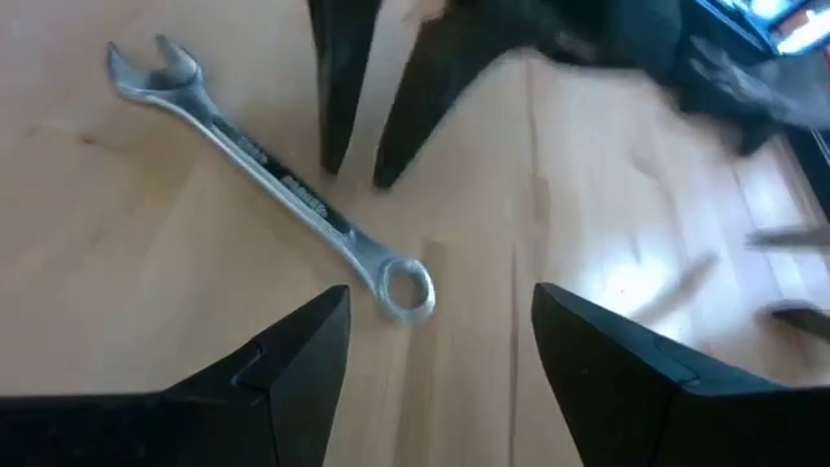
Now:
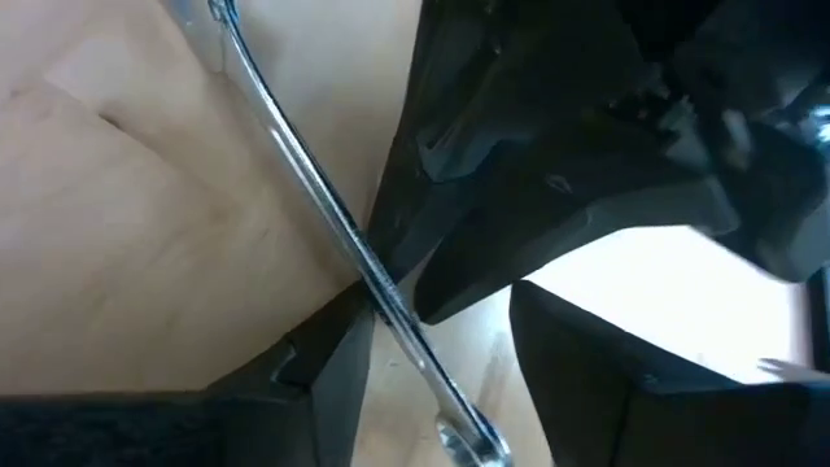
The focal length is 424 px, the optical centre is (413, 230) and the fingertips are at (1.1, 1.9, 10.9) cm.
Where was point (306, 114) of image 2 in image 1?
[245, 116]
